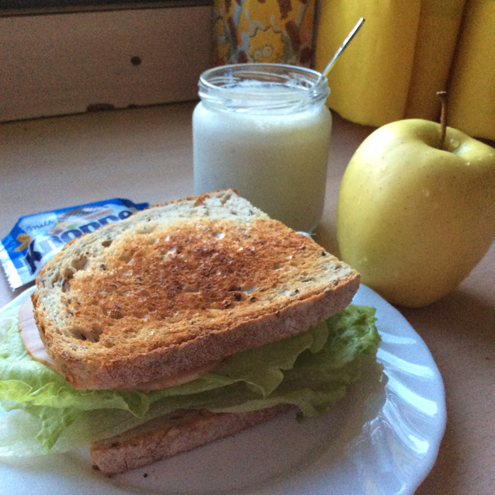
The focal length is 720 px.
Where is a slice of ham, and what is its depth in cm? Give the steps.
Position in the image: (32, 334)
Edges: (22, 305), (52, 368)
Apparent size = √((52 - 22)² + (368 - 305)²) = 70 px
True size ≈ 2.8 cm
Depth = focal length × true size / apparent size = 720 × 2.8 / 70 = 28.8 cm
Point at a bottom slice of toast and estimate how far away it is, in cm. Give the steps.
Position in the image: (171, 437)
Edges: (91, 458), (292, 406)
Apparent size = √((292 - 91)² + (458 - 406)²) = 208 px
True size ≈ 7.7 cm
Depth = focal length × true size / apparent size = 720 × 7.7 / 208 = 26.7 cm
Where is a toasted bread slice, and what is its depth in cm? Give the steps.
Position in the image: (181, 293)
Edges: (37, 323), (347, 265)
Apparent size = √((347 - 37)² + (323 - 265)²) = 315 px
True size ≈ 12.3 cm
Depth = focal length × true size / apparent size = 720 × 12.3 / 315 = 28.1 cm
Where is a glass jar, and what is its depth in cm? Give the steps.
Position in the image: (265, 138)
Edges: (228, 65), (309, 231)
Apparent size = √((309 - 228)² + (231 - 65)²) = 185 px
True size ≈ 8.9 cm
Depth = focal length × true size / apparent size = 720 × 8.9 / 185 = 34.6 cm
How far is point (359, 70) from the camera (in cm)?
47.6
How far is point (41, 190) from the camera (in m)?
0.412
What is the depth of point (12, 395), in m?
0.261
